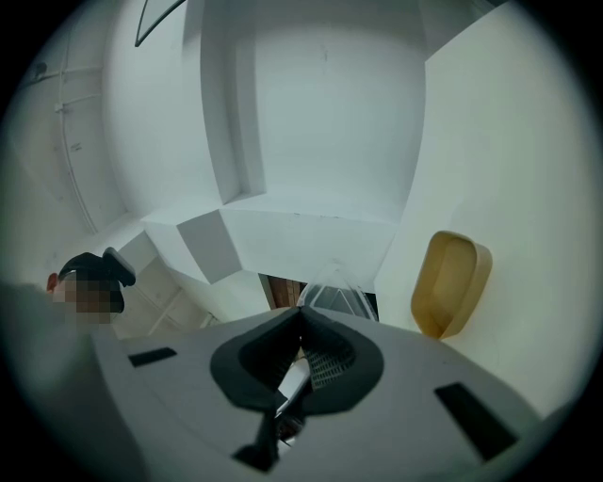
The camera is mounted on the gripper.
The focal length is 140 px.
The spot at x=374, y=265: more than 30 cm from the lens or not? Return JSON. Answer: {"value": true}
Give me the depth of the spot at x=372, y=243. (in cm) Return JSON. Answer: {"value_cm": 49.1}
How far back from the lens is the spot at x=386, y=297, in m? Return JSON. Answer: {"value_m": 0.425}
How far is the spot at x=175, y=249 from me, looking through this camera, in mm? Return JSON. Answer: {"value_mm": 600}
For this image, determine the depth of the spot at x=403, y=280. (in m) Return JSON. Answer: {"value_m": 0.344}
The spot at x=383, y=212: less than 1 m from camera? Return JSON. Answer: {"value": true}
